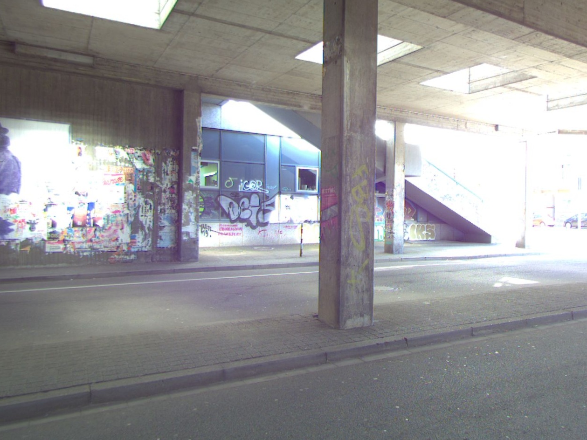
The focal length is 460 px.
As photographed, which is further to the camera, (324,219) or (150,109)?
(150,109)

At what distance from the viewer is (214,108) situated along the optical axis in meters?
16.6

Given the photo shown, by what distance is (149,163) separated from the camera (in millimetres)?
12378

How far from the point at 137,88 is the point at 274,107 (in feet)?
14.8

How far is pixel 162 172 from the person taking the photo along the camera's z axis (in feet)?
41.1

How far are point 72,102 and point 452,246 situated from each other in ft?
43.5

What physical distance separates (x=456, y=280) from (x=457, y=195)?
11.1 meters

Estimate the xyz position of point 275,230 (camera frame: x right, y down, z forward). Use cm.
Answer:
(-66, 38, 1780)

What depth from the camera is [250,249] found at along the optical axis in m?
15.2

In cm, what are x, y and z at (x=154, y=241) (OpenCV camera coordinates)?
(-362, 53, 1253)

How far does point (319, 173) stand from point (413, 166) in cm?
1203

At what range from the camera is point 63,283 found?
9.29 m

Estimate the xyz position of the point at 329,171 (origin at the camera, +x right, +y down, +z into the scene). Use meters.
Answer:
(0.43, -0.55, 5.33)

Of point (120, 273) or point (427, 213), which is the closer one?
point (120, 273)

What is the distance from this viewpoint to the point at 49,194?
11489mm

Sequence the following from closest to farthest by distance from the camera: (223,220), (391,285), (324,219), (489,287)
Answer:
(324,219) < (489,287) < (391,285) < (223,220)

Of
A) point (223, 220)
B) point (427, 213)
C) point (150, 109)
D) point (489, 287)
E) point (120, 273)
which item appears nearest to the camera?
point (489, 287)

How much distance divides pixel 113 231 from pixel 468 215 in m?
14.5

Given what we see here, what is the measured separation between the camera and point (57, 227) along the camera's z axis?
11.6 m

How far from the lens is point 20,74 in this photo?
1114 centimetres

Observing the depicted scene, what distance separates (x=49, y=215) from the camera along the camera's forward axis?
11493 millimetres

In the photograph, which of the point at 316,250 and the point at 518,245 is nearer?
the point at 316,250

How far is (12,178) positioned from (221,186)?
6812 millimetres
